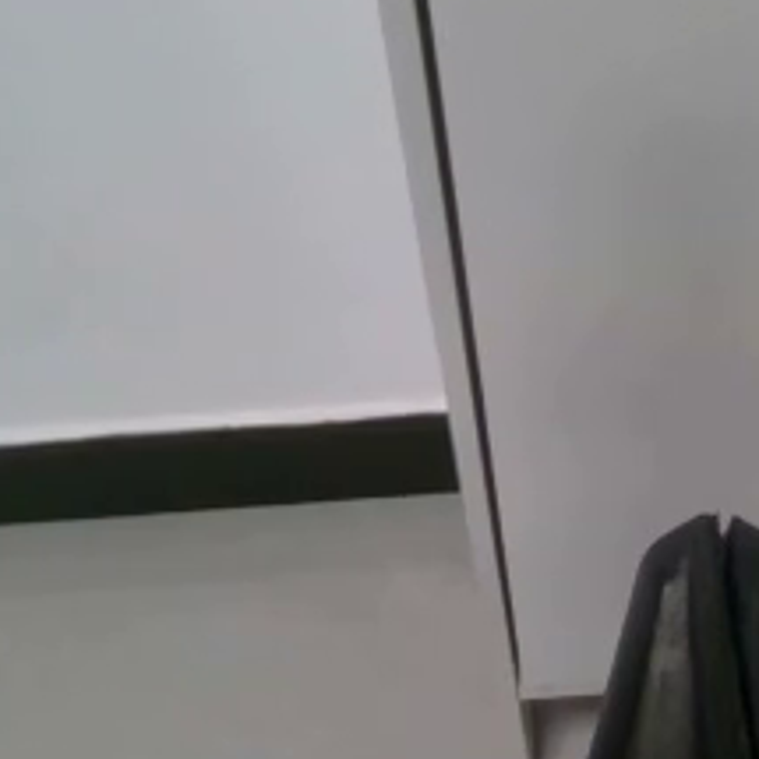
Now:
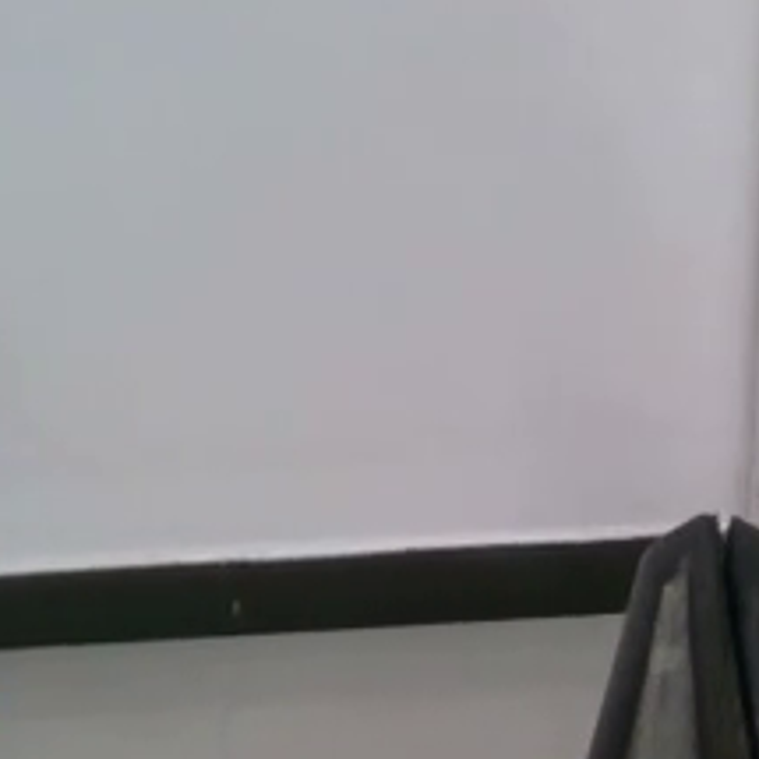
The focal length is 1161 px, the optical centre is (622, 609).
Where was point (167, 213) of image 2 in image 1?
out of view
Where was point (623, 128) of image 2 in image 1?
out of view
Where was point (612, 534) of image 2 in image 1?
[338, 415]
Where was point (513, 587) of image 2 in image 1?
[233, 477]
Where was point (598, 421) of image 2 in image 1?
[294, 291]
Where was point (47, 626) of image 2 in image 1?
out of view
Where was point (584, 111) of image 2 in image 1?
out of view
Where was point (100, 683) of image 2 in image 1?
out of view
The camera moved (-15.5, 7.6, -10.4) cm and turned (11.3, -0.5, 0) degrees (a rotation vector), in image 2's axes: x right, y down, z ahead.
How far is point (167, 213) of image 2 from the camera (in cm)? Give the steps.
Match in image 1: out of view, so can't triangulate
Depth ≈ 64.3 cm
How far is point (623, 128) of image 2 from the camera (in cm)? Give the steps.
Match in image 1: out of view, so can't triangulate
Depth ≈ 63.4 cm
